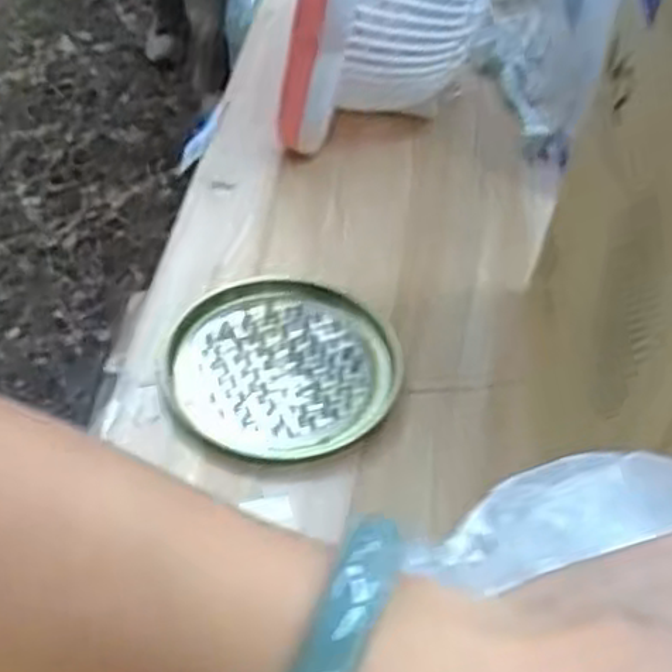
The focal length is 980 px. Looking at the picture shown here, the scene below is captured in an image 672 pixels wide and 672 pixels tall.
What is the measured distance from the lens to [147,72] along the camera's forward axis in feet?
7.377

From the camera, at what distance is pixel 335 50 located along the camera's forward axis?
0.656 m

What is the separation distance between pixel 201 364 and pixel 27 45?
6.755ft

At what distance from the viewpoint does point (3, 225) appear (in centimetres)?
192.4

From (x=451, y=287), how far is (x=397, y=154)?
0.475 feet

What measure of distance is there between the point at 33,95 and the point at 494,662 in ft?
7.147

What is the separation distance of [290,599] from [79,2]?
98.47 inches

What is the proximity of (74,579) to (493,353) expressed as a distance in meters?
0.424

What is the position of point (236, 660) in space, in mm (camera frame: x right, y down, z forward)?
(-23, 74, 221)

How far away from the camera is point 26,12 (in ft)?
8.186

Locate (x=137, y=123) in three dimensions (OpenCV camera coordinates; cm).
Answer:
(-44.1, -47.0, 215.8)

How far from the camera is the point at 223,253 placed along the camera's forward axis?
68.3 centimetres

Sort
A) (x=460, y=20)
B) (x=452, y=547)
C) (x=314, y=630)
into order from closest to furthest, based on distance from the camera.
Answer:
(x=314, y=630), (x=452, y=547), (x=460, y=20)

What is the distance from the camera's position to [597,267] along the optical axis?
0.498 m

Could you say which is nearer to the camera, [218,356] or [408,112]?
[218,356]

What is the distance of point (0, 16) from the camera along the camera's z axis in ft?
8.156

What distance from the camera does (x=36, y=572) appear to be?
22.7 centimetres

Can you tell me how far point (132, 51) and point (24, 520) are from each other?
2.213 metres

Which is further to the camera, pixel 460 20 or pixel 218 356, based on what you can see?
pixel 460 20

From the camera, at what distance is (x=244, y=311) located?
0.627 meters

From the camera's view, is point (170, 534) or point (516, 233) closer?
point (170, 534)

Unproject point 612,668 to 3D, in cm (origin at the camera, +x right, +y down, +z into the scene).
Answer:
(6.2, 7.5, 22.3)

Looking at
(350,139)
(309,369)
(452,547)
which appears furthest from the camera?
(350,139)
